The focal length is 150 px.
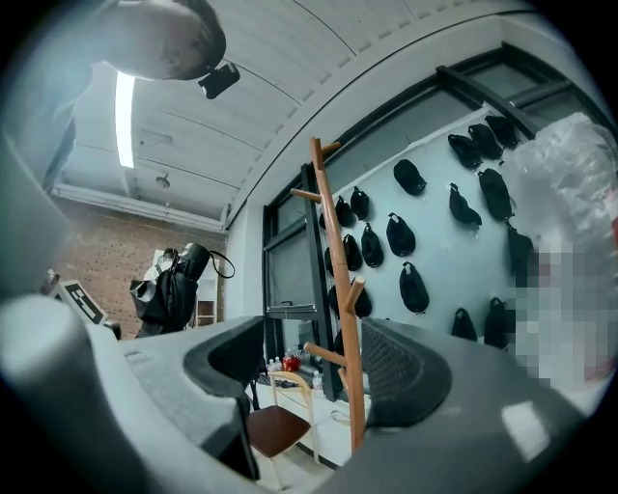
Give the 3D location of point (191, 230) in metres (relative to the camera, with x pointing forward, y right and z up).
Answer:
(2.249, -2.140, 0.314)

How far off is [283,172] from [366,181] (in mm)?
1019

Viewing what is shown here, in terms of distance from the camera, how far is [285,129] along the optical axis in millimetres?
1299

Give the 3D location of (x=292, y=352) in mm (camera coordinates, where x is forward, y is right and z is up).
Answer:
(1363, -179, -1129)

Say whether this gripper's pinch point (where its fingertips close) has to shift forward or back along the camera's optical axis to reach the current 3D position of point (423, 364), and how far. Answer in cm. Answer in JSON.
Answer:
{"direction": "back", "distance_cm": 6.5}

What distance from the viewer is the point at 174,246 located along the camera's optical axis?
6.434 feet

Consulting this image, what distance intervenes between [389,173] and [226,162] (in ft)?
6.243

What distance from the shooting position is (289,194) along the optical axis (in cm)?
187.7

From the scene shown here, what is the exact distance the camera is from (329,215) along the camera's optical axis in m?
0.347

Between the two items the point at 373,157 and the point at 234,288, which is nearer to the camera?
the point at 373,157

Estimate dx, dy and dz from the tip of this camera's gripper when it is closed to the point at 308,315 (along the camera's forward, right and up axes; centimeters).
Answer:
(101.6, 0.4, -49.7)

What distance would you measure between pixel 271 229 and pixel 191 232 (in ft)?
5.273

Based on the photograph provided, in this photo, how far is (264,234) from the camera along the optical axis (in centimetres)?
196.4

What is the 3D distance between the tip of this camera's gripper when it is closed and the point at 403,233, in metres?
0.817

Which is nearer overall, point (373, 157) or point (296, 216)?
point (373, 157)

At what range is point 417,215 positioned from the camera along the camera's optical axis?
718mm

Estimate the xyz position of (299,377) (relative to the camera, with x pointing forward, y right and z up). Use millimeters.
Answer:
(717, -55, -797)

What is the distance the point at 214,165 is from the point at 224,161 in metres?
0.161

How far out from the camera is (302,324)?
1.495 metres

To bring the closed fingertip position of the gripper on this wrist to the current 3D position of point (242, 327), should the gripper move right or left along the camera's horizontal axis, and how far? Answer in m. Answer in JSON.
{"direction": "left", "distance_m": 0.030}

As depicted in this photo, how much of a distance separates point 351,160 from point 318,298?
1.246 meters

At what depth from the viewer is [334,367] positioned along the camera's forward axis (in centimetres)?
85.2

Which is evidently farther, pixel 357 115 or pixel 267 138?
pixel 267 138

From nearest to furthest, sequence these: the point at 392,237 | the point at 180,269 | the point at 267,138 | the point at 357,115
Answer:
1. the point at 180,269
2. the point at 392,237
3. the point at 357,115
4. the point at 267,138

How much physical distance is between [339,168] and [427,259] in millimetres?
1132

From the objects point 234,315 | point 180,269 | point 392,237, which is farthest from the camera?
point 234,315

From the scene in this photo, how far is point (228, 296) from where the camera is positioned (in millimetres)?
1998
